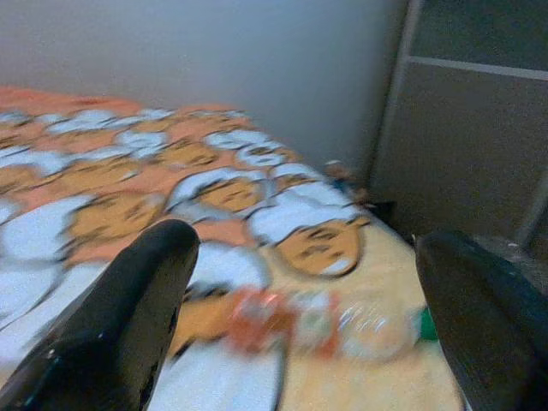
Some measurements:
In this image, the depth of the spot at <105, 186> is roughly 22 in.
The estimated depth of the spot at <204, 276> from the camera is 15 in.
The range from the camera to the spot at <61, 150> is 27 in.
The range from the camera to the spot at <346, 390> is 11 in.
